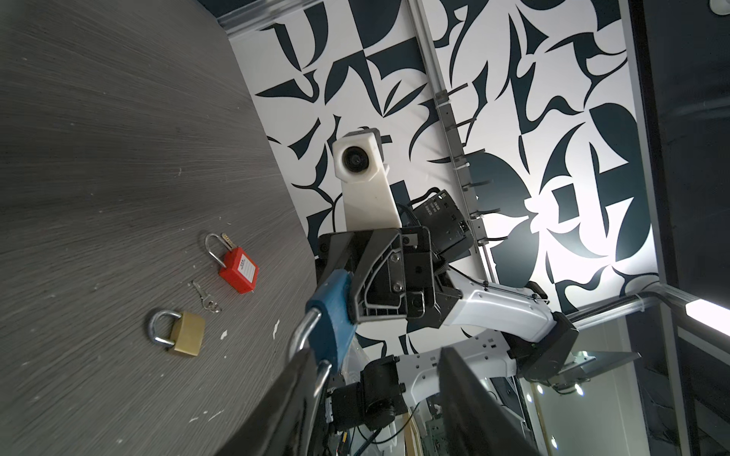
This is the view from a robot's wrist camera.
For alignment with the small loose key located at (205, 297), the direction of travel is left.
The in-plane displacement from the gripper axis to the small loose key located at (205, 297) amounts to 18.9 cm left and 11.8 cm down.
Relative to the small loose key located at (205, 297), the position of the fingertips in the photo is lower.
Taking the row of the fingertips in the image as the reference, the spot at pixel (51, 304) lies above it.
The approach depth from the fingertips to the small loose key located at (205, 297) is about 16.2 cm.
